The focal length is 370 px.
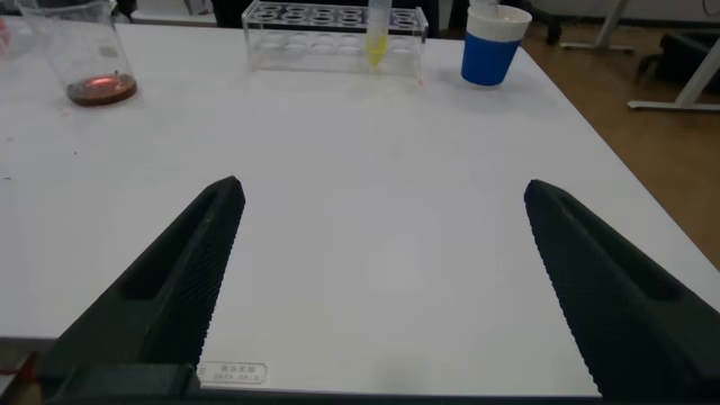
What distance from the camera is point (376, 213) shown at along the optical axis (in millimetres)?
315

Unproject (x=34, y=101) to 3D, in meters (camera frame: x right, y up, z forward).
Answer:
(-0.381, 0.124, 0.426)

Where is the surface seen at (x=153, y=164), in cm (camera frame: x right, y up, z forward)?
(-19.7, 4.1, 35.1)

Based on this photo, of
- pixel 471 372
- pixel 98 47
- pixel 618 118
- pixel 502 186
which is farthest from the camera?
pixel 618 118

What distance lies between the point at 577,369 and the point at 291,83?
0.433 meters

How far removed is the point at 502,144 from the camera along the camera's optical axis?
1.311ft

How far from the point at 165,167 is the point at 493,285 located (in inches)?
12.20

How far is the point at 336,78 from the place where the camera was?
0.500 m

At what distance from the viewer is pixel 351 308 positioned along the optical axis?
0.246 m

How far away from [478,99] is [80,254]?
453mm

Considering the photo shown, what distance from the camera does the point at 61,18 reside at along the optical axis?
35.8 cm

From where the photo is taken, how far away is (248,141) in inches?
15.19

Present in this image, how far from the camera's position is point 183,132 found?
0.393 metres

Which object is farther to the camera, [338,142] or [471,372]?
[338,142]

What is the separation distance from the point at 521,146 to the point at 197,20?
2077 mm

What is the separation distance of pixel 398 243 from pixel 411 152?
0.128 meters

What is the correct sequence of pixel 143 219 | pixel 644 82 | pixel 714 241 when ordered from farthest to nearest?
pixel 644 82
pixel 714 241
pixel 143 219

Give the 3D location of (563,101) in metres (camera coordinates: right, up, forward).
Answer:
(0.270, 0.138, 0.476)

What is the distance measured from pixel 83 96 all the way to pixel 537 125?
525mm

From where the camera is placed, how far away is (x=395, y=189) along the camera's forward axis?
339mm

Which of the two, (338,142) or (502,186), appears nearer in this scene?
(502,186)

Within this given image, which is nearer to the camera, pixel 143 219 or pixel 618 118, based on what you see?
pixel 143 219

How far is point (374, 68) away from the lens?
1.684 ft
